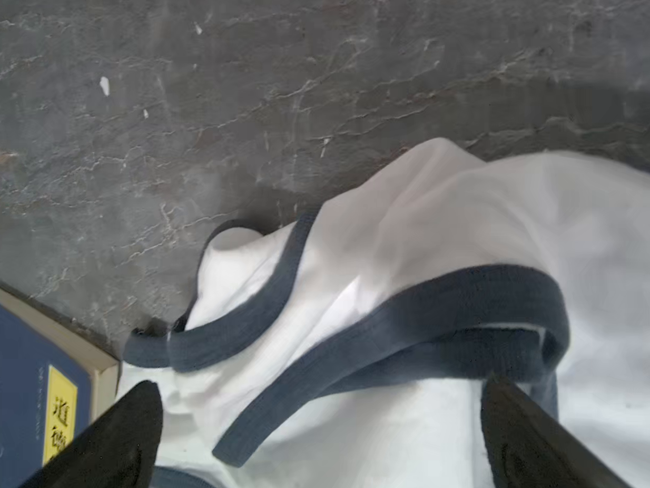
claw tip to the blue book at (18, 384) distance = 27.1 centimeters.
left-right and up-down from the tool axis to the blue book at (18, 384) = 21.1 centimeters to the left, 12.9 centimeters down.
